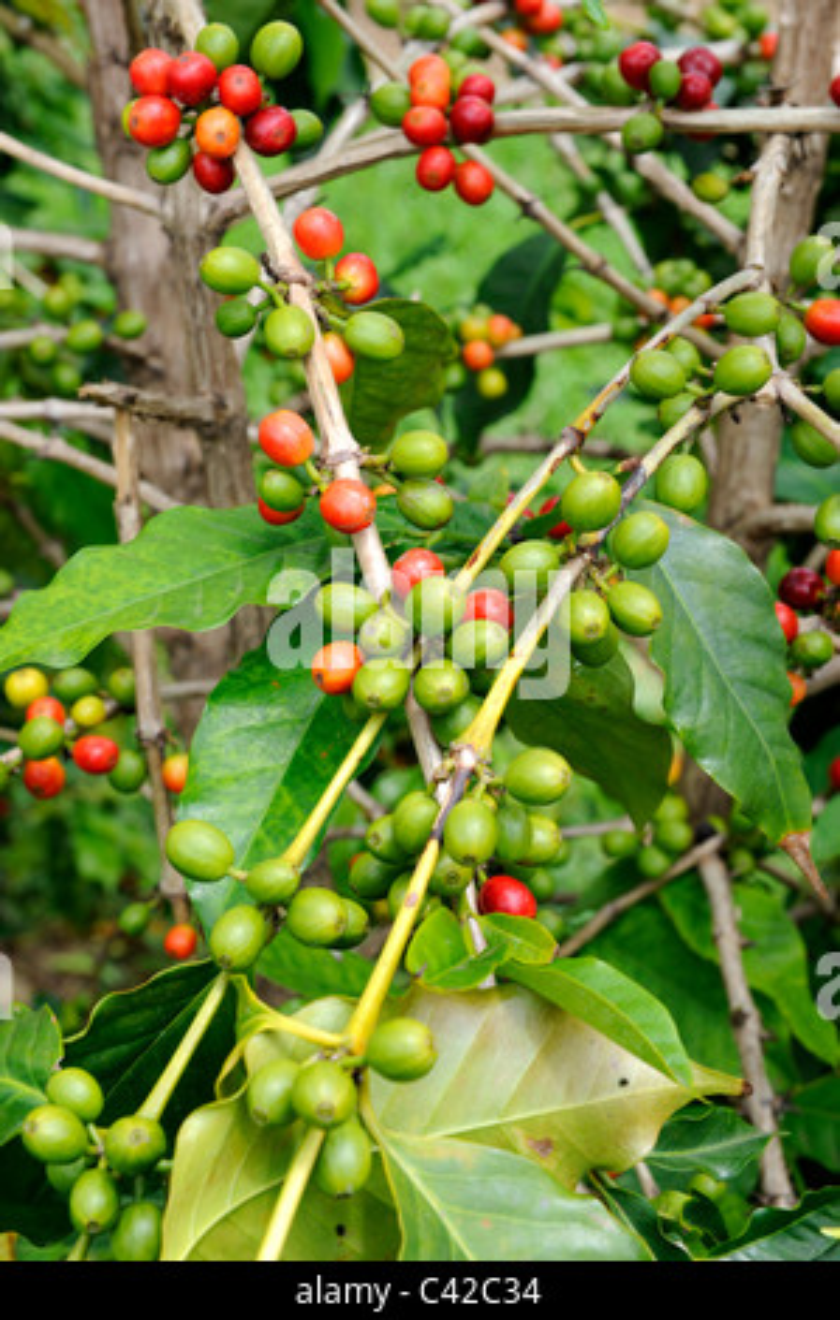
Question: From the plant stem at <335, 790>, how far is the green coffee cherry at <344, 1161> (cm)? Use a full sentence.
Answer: The direct distance between the plant stem at <335, 790> and the green coffee cherry at <344, 1161> works out to 9.1 centimeters.

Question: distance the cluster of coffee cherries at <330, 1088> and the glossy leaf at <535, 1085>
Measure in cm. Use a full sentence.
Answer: In the real scene, the cluster of coffee cherries at <330, 1088> and the glossy leaf at <535, 1085> are separated by 6.1 centimeters, point to point.

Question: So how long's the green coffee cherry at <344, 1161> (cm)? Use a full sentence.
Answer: The object referred to as the green coffee cherry at <344, 1161> is roughly 1.6 centimeters long.

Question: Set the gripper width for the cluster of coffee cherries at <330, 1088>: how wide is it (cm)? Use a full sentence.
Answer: Width-wise, the cluster of coffee cherries at <330, 1088> comes in at 3.7 centimeters.

